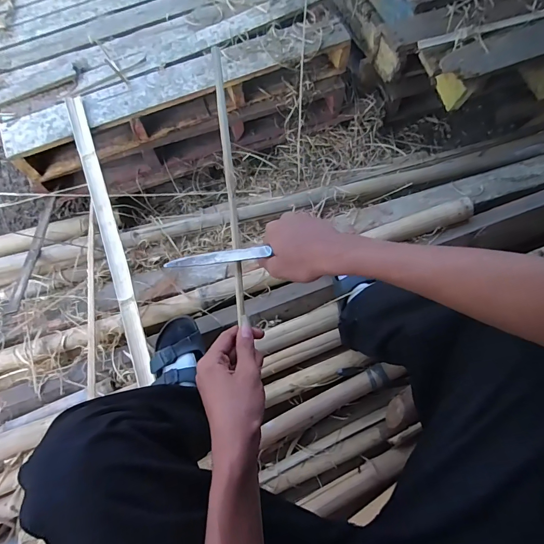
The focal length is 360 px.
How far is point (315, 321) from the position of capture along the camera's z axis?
81.0 cm

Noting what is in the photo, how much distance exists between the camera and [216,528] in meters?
0.304

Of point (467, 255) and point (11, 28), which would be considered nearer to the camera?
point (467, 255)

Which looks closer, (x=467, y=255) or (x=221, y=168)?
(x=467, y=255)

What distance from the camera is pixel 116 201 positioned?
3.728 ft

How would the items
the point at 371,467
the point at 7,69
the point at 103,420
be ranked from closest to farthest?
the point at 103,420
the point at 371,467
the point at 7,69

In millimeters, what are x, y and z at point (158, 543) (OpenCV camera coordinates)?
(-101, 242, 318)

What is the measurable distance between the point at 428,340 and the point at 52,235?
3.575 feet

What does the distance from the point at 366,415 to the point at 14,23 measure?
4.824ft

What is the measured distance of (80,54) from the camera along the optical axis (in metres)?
1.030

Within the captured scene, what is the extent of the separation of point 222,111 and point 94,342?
23.72 inches

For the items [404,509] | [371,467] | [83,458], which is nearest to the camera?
[83,458]

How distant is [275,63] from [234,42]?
137 millimetres

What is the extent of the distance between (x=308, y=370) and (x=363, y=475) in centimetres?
22.6

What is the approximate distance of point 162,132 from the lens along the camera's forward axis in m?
1.048

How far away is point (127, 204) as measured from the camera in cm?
116.2

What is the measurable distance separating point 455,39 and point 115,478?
1.051m

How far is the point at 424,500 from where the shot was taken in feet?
1.215

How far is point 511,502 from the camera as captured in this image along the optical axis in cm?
33.9

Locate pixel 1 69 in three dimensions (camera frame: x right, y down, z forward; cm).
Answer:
(-77.1, -57.9, 101.6)

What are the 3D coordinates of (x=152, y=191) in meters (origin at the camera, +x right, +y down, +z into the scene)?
(-0.415, -0.279, 1.242)

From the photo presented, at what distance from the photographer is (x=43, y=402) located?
0.774 m

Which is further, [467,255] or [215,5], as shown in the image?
[215,5]
